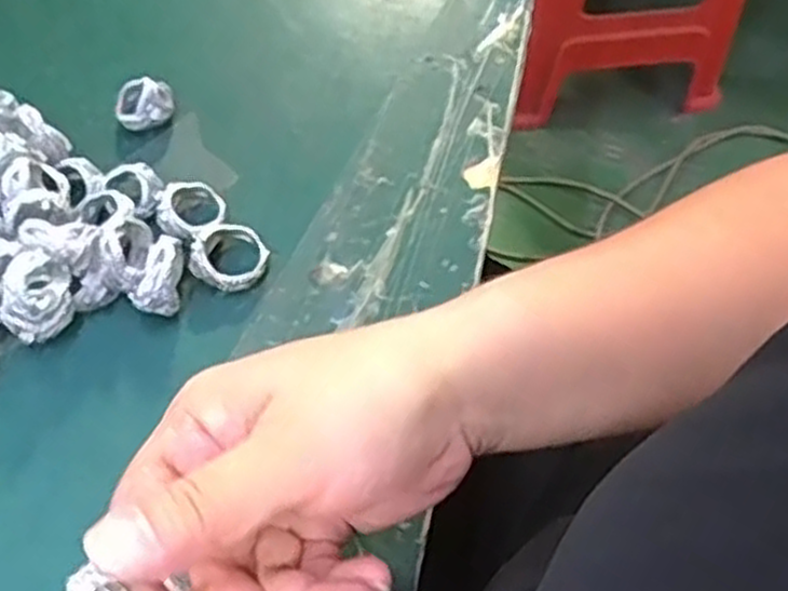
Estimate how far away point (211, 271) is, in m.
0.331
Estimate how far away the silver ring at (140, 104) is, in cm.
36.9
